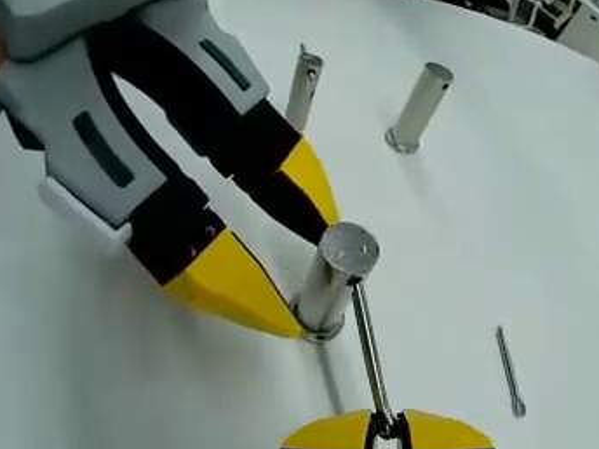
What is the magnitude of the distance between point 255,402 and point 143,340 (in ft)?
0.186

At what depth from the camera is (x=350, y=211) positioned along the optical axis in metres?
0.207

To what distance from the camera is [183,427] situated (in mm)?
131

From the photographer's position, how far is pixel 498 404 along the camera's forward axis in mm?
152

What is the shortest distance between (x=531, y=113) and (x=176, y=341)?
39.6 cm

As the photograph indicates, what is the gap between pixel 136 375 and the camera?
0.140 metres

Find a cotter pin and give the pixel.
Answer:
[370, 348]

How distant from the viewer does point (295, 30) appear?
326 mm

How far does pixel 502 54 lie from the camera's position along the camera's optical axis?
419mm

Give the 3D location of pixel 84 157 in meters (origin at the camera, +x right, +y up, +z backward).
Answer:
(-0.061, 0.019, -0.090)

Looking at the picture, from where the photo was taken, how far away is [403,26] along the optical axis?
1.260 ft

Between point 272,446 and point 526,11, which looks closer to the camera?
point 272,446

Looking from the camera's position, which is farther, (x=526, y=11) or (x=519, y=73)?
(x=526, y=11)

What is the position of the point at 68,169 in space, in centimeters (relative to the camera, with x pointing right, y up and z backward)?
(-6.5, 1.6, -8.7)

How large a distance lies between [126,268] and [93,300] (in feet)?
0.076

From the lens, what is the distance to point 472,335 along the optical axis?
0.569ft

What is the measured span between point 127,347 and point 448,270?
0.563 ft

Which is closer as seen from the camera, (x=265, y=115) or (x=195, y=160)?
(x=265, y=115)
